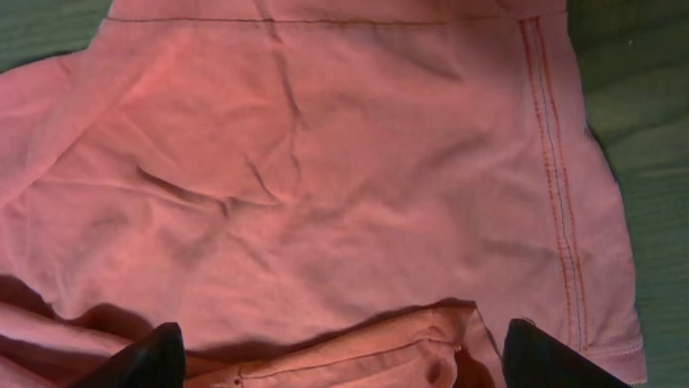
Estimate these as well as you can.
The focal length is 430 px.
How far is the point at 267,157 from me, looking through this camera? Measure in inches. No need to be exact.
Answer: approximately 9 in
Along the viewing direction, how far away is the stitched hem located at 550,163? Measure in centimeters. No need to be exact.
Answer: approximately 20 cm
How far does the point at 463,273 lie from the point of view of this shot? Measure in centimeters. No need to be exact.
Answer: approximately 22 cm
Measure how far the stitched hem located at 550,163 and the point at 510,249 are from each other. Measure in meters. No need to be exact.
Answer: approximately 0.05 m
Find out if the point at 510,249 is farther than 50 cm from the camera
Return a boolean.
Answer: false
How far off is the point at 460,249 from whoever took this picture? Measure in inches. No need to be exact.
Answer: approximately 8 in
